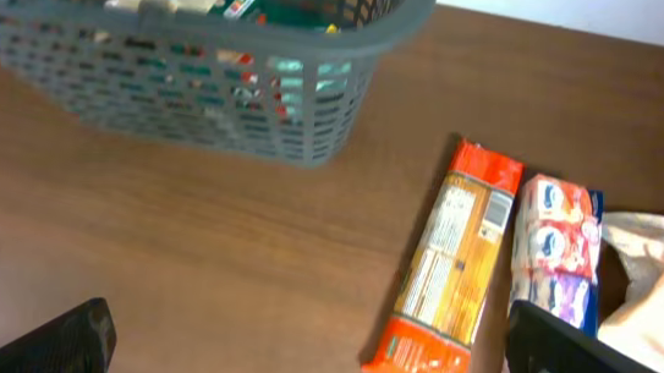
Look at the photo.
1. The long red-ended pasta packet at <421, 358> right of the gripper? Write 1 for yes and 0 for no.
1
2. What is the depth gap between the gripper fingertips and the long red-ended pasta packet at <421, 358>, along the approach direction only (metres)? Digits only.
0.208
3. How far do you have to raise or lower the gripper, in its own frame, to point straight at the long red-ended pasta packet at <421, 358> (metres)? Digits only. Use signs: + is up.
-0.258
